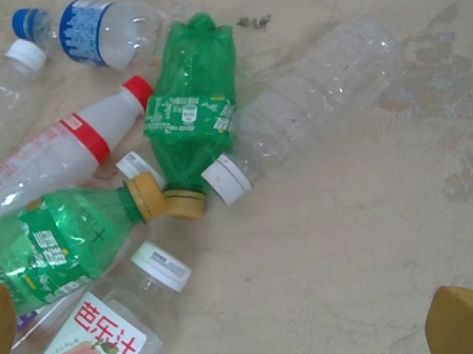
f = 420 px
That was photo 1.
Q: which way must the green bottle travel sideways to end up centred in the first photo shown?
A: Right
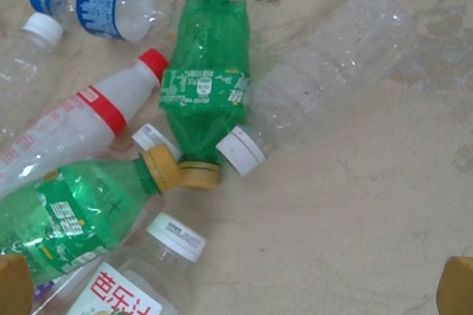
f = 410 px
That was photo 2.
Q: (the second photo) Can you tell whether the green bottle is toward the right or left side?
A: Left
